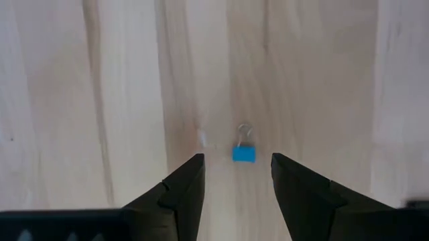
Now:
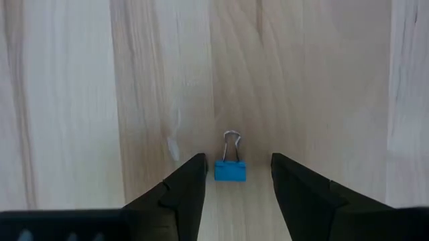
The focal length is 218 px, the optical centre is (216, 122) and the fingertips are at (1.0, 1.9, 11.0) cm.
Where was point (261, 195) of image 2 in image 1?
[267, 172]
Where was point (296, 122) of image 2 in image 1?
[295, 117]
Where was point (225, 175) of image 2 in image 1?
[240, 157]
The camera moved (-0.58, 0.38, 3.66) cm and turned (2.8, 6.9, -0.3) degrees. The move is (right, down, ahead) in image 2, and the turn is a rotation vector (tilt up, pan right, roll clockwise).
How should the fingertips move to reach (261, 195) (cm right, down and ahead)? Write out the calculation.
Same point in image 1: (267, 172)
Lens distortion: small
With the camera's turn undone = (267, 172) rotated by (-2.8, -6.9, 0.3) degrees = (240, 182)
Shift in x = 240 - 261 = -21 px
Pixels from centre = 240 - 216 = 24 px
Depth = (focal length · move right - pixels from centre · move ahead) / shift = (218 · (-0.58) - 24 · 3.66) / (-21) = (-126.44 - 87.84) / (-21) = -214.28 / (-21) = 10.2 cm
Right of the camera = (x - centre x) · depth / focal length = (261 - 216) · 10.2 / 218 = 2.1 cm
Down from the camera = (y - centre y) · depth / focal length = (195 - 122) · 10.2 / 218 = 3.4 cm
From the fingertips = (right, down, depth) - fingertips = (2.1, 3.4, 10.2) - (1.0, 1.9, 11.0) = (1.1, 1.5, -0.8) cm
Between the fingers? maybe
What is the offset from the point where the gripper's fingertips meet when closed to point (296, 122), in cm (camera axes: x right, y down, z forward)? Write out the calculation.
Same point in image 1: (295, 117)
Lens distortion: small
With the camera's turn undone = (295, 117) rotated by (-2.8, -6.9, 0.3) degrees = (266, 128)
Shift in x = 266 - 296 = -30 px
Pixels from centre = 266 - 216 = 50 px
Depth = (focal length · move right - pixels from centre · move ahead) / shift = (218 · (-0.58) - 50 · 3.66) / (-30) = (-126.44 - 183) / (-30) = -309.44 / (-30) = 10.3 cm
Right of the camera = (x - centre x) · depth / focal length = (296 - 216) · 10.3 / 218 = 3.8 cm
Down from the camera = (y - centre y) · depth / focal length = (122 - 122) · 10.3 / 218 = 0.0 cm
From the fingertips = (right, down, depth) - fingertips = (3.8, 0.0, 10.3) - (1.0, 1.9, 11.0) = (2.8, -1.9, -0.7) cm
Between the fingers? no
